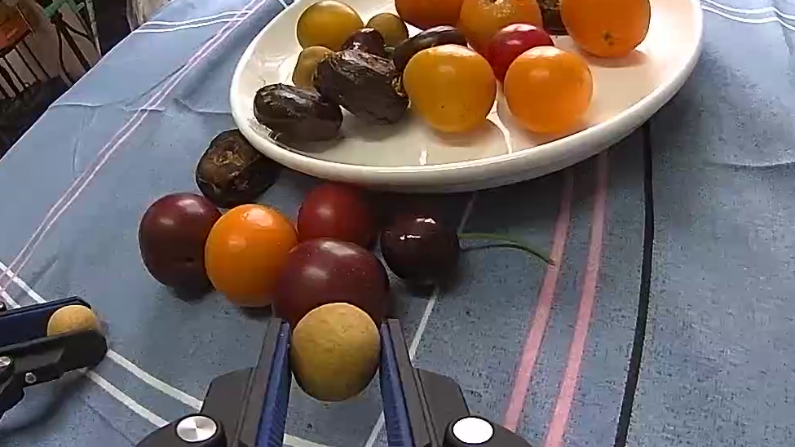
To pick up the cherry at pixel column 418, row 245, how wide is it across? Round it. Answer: about 1 inch
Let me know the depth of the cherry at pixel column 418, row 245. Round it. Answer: about 6 inches
